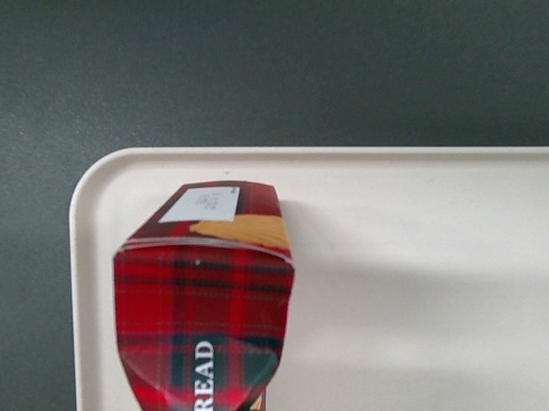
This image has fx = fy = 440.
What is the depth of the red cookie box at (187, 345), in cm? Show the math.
True span: about 3.7 cm
Endpoints: (118, 348), (282, 343)
Span in pixels = sqrt((282 - 118)^2 + (348 - 343)^2) = 164 px
Distance = focal length * true span / span in pixels = 440 * 3.7 / 164 = 9.9 cm
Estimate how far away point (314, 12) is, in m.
0.216
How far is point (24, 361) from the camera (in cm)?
22.9
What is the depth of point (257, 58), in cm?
21.8
